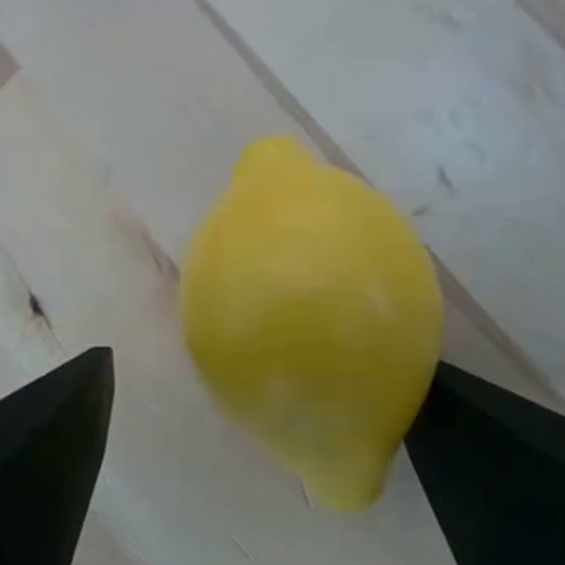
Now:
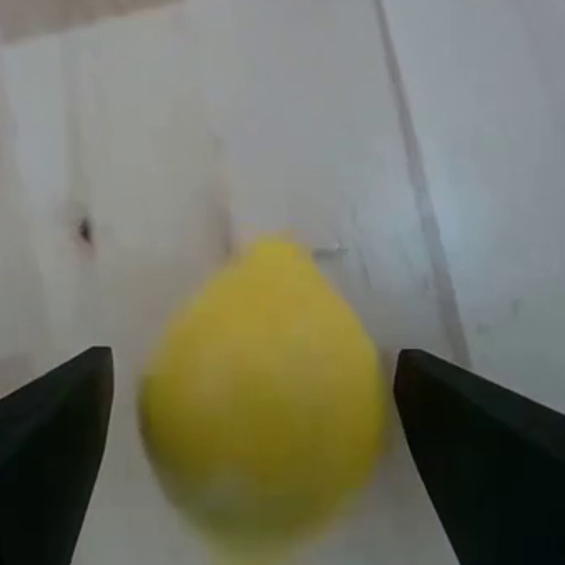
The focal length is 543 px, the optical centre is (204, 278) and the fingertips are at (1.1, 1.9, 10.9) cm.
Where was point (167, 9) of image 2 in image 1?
[10, 85]
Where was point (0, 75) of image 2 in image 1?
out of view
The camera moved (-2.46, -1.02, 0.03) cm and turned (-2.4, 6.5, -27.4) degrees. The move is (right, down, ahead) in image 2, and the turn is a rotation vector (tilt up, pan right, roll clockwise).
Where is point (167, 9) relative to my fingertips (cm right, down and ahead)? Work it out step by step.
In image 1: (10, 85)
Lens distortion: small
Corrected for the turn = (10, 85) rotated by (2.4, -6.5, 27.4) degrees = (60, -35)
Shift in x = 60 − 167 = -107 px
Pixels from centre = 60 − 204 = -144 px
Depth = (focal length × move right − pixels from centre × move ahead) ÷ shift = (543 × (-2.46) − (-144) × 0.03) ÷ (-107) = (-1335.78 − (-4.32)) ÷ (-107) = -1331.46 ÷ (-107) = 12.4 cm
Right of the camera = (x − centre x) × depth ÷ focal length = (167 − 204) × 12.4 ÷ 543 = -0.8 cm
Down from the camera = (y − centre y) × depth ÷ focal length = (9 − 278) × 12.4 ÷ 543 = -6.1 cm
Offset = (right, down, depth) − fingertips = (-0.8, -6.1, 12.4) − (1.1, 1.9, 10.9) = (-1.9, -8.0, 1.5) cm
If I closed now, would that point be between the fingertips? no
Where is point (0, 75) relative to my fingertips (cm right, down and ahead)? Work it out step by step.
In image 1: out of view, so can't triangulate
Estimated depth ≈ 13.0 cm
Right of the camera = (x − centre x) × depth ÷ focal length = (0 − 204) × 13.0 ÷ 543 = -4.9 cm
Down from the camera = (y − centre y) × depth ÷ focal length = (75 − 278) × 13.0 ÷ 543 = -4.9 cm
Offset = (right, down, depth) − fingertips = (-4.9, -4.9, 13.0) − (1.1, 1.9, 10.9) = (-6.0, -6.8, 2.1) cm
If I closed now, would that point be between the fingertips? no
